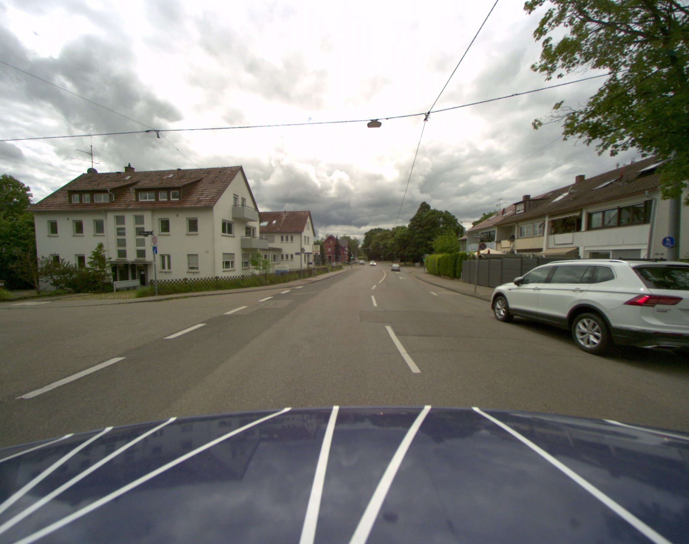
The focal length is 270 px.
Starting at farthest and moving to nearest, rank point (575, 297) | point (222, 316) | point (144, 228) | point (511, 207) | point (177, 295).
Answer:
point (511, 207), point (144, 228), point (177, 295), point (222, 316), point (575, 297)

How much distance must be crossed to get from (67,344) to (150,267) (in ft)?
60.1

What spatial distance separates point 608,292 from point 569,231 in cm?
2154

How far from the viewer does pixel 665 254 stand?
15.1 m

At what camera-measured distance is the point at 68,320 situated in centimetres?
963

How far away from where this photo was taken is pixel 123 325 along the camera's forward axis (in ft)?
27.2

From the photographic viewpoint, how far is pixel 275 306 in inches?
427

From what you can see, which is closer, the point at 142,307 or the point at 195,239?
the point at 142,307

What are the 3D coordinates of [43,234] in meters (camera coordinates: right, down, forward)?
(-26.86, -3.36, 23.28)

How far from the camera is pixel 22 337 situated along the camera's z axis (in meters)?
7.38

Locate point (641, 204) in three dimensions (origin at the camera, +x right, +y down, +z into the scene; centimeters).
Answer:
(2025, -461, 1922)

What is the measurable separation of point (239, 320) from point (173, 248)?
17.7 meters

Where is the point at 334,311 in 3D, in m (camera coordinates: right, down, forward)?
(-0.36, 1.25, 8.62)

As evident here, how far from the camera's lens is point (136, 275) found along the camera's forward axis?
73.3 feet

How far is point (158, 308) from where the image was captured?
11.5m

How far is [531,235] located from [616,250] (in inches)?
343

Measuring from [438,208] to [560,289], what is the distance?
8083 cm

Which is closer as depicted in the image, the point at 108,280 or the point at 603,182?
the point at 108,280

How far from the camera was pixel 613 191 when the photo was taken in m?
18.1

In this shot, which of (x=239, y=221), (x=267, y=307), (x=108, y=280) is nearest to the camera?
(x=267, y=307)

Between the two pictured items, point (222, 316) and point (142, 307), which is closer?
point (222, 316)

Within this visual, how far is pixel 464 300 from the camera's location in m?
11.6

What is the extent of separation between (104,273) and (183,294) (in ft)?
44.7
